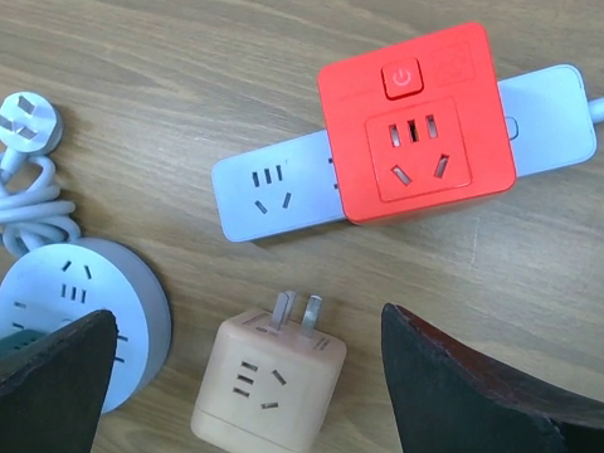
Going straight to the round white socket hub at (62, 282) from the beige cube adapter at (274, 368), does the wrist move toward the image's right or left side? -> Left.
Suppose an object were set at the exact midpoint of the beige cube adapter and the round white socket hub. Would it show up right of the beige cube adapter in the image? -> No.
